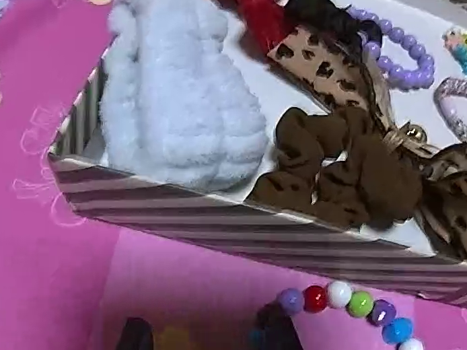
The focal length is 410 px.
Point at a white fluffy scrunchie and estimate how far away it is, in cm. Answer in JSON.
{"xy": [182, 118], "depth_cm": 11.9}
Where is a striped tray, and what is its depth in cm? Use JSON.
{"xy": [216, 222], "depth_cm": 13.1}
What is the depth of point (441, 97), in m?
0.20
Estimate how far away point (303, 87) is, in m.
0.19
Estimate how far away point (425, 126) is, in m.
0.19
